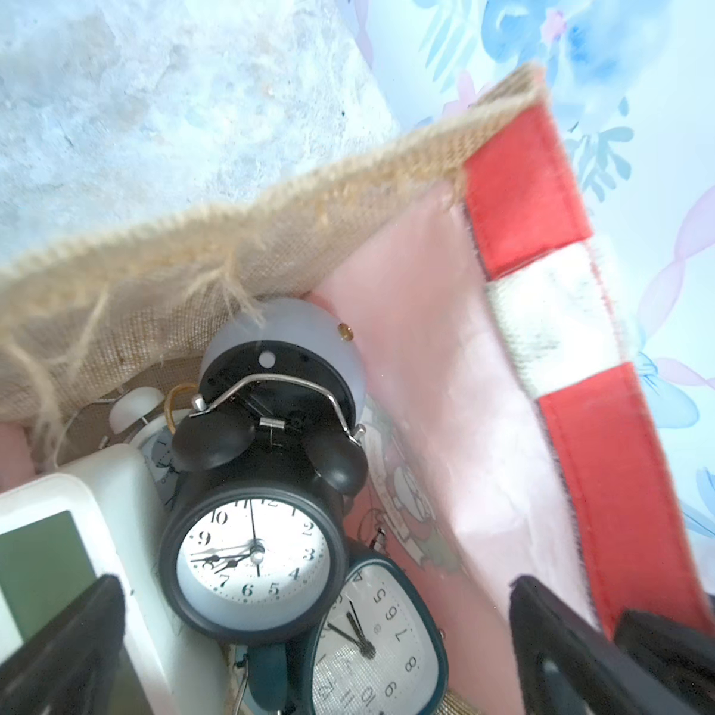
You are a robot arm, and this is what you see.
1. How far left or right should I steer the arm to line up with the black alarm clock near (268,455), in millimetres? Positive means right.
-26
2. Which way is the canvas bag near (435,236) from the fingertips, left or right, and how far, in millimetres? Count right as positive.
38
3. depth from camera for the canvas bag
(Unit: millimetres)
140
